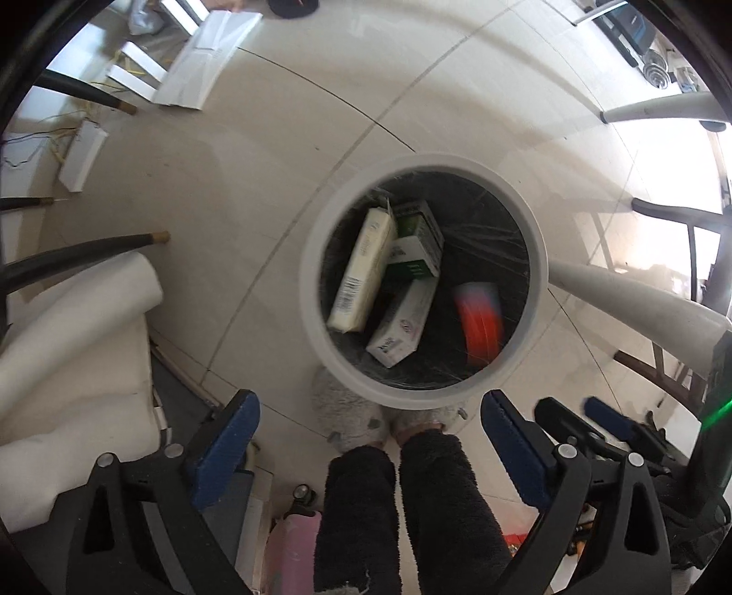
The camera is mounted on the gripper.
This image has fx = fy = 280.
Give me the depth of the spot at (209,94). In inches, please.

I'd say 14.2 inches.

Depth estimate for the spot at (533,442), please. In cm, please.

Approximately 7.0 centimeters.

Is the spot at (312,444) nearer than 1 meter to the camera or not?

yes

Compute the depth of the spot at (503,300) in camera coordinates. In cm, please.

It's roughly 31.3 centimeters from the lens.

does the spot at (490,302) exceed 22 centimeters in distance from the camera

yes

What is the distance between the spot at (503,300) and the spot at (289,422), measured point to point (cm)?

About 51.3 centimeters.

